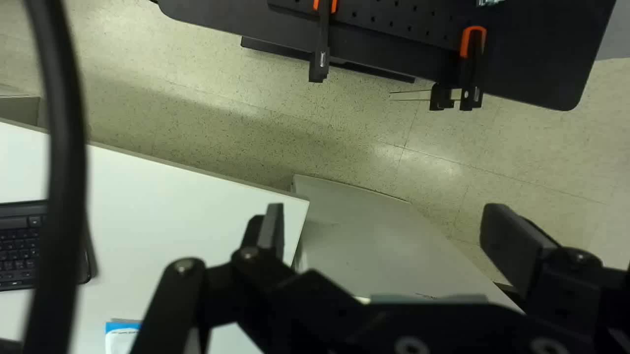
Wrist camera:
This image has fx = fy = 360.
A string stretched from the point at (473,176) to the point at (408,288) would measure 0.93 m.
Comparing the point at (505,224) with the point at (360,292), the nearer to the camera is the point at (505,224).
Relative to the camera, the point at (495,111) sits at a depth of 1.42 m.
